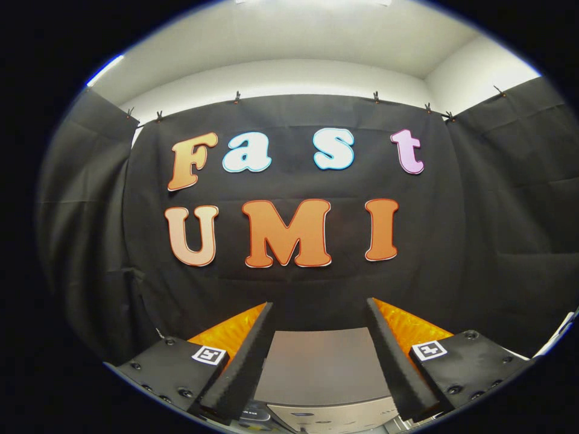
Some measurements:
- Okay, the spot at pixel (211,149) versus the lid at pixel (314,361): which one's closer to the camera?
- The lid at pixel (314,361)
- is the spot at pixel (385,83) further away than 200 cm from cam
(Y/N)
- N
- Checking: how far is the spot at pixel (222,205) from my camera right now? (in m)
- 0.851 m
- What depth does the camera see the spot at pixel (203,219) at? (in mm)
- 852 mm
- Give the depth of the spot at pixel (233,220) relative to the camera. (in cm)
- 83.5 cm
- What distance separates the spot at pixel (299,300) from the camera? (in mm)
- 783 mm
